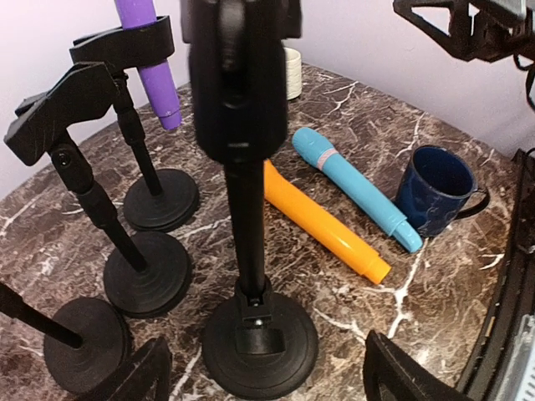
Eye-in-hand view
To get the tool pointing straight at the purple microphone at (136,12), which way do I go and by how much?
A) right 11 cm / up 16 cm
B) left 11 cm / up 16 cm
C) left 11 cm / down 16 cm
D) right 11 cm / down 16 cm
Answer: B
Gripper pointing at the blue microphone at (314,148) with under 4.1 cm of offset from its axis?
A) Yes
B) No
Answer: B
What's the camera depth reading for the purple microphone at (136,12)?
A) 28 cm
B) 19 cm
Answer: B
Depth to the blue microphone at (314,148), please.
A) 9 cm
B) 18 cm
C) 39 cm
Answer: C
